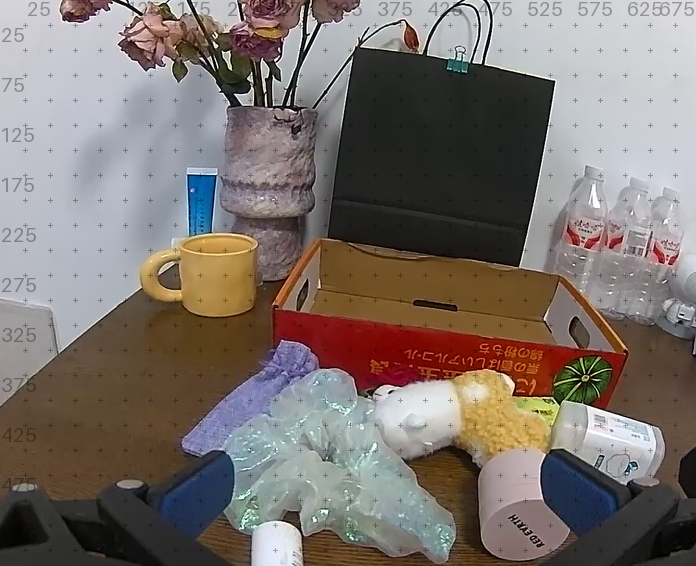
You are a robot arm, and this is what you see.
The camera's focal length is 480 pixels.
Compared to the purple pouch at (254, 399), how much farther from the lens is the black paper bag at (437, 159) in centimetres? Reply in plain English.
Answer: It's 20.8 cm deeper.
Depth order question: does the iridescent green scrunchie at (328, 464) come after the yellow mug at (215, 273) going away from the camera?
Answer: no
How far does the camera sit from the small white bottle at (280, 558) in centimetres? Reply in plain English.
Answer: Its depth is about 21.8 cm.
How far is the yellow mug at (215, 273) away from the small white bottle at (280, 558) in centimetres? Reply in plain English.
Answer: The distance is about 36.4 cm.
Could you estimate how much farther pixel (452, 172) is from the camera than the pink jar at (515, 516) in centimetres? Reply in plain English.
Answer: Pixel (452, 172) sits 34.1 cm further back.
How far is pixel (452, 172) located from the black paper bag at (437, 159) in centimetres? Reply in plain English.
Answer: ~2.4 cm
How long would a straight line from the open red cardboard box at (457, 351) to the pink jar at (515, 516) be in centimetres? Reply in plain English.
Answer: I'd say 18.2 cm.
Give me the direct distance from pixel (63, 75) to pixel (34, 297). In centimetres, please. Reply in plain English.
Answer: My estimate is 45.2 cm.
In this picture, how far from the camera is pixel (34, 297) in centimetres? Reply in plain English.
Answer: 86.5 cm from the camera.
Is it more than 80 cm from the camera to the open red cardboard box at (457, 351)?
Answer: no
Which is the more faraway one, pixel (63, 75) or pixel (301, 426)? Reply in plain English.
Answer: Pixel (63, 75) is further away.
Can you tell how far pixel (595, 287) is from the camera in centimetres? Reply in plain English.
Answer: It's 68.8 cm away.
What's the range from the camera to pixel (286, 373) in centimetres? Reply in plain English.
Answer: Around 39.2 cm.
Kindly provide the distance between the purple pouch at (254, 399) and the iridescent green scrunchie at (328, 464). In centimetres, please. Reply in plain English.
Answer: 11.6 cm or so.
